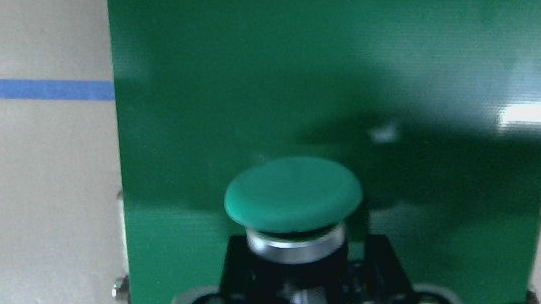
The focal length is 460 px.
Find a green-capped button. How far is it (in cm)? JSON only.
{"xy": [288, 195], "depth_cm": 14.4}
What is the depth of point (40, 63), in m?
0.229
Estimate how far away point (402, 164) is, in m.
0.159
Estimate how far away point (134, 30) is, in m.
0.147
